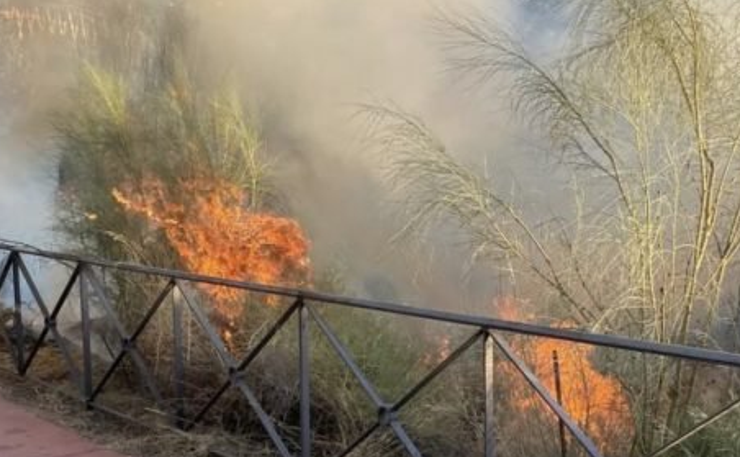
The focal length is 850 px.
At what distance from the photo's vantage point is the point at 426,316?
9.22 feet

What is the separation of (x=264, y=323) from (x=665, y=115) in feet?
7.22

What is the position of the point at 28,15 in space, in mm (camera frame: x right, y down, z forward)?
(-3586, -2234, 8687)

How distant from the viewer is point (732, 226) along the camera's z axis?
3511mm

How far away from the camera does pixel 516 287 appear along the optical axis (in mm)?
3859

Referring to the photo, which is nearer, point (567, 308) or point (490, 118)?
point (567, 308)

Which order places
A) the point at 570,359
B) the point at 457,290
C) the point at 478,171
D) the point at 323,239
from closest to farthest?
the point at 570,359 → the point at 478,171 → the point at 457,290 → the point at 323,239

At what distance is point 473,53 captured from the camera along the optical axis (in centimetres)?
409

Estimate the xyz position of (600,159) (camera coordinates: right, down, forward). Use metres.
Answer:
(1.00, -0.30, 3.73)

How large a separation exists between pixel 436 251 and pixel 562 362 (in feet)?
4.52

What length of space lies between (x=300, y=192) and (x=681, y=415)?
3.82 m

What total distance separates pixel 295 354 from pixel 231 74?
2.68 m

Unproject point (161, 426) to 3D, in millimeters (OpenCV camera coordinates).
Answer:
(-987, 934, 4023)

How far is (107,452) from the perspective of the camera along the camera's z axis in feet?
12.4

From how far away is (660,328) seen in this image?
3472 mm

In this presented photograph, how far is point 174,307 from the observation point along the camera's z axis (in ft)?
12.7

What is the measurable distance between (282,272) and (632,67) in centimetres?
245

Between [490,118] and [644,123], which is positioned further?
[490,118]

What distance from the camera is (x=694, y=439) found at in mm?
3399

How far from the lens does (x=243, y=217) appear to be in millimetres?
5131

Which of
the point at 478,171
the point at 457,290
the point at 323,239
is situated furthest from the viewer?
the point at 323,239

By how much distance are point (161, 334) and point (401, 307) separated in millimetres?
2123

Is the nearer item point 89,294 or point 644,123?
point 644,123
